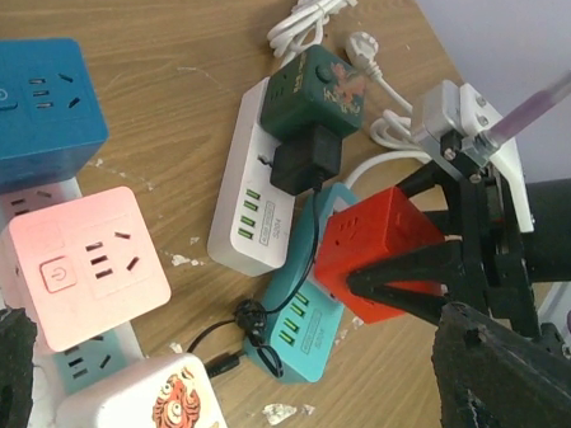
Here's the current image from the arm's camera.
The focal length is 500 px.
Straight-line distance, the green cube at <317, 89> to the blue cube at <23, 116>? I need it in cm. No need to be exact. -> 20 centimetres or so.
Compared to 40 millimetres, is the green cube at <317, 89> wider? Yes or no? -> yes
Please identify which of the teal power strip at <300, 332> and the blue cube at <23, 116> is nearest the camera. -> I'd say the blue cube.
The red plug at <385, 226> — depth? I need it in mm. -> Close to 304 millimetres.
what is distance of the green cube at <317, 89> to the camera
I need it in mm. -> Looks like 350 millimetres.
